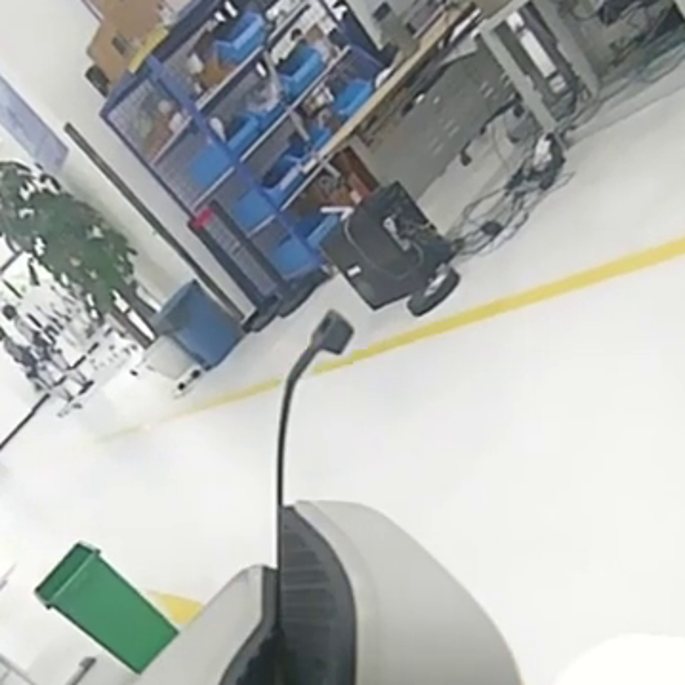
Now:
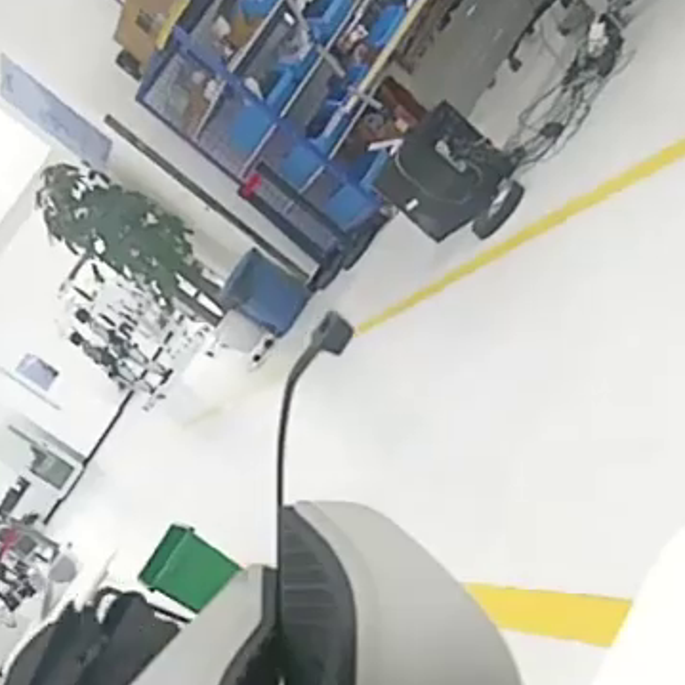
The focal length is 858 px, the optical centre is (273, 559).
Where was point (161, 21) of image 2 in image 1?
[136, 46]
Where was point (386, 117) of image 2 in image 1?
[340, 183]
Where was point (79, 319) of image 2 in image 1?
[4, 315]
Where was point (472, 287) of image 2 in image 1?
[401, 359]
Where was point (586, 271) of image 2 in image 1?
[507, 365]
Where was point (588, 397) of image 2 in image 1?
[496, 485]
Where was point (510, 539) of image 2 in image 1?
hidden
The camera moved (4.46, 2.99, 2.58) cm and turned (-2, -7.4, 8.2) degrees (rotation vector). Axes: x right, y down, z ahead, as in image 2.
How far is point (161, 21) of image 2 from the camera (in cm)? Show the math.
Match in image 1: (136, 46)
Lens distortion: too large to triangulate
Depth ≈ 411.2 cm
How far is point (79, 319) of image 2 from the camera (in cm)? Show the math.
Match in image 1: (4, 315)
Lens distortion: small
Without the rotation = (4, 315) rotated by (2, 7.4, -8.2) degrees = (86, 323)
Disparity in x = 86 − 79 = 7 px, too small to triangulate
Depth ≈ 617.4 cm
